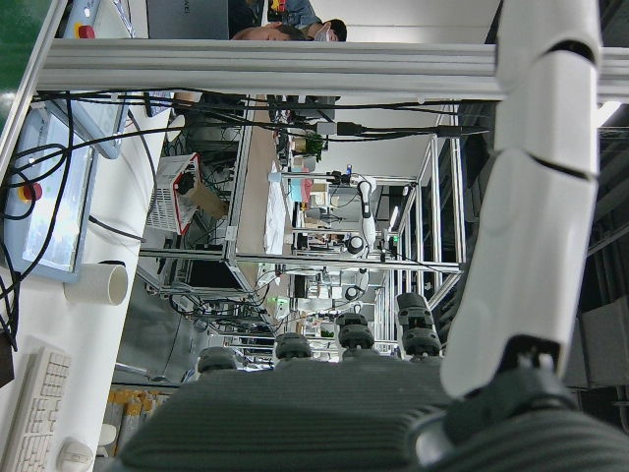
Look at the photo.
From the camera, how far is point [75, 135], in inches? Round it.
Its depth is about 31 in.
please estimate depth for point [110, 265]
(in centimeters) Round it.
Somewhere near 93 cm.
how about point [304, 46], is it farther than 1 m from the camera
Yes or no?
No
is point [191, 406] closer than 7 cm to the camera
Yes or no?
No
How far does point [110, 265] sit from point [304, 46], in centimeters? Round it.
About 63 cm apart.
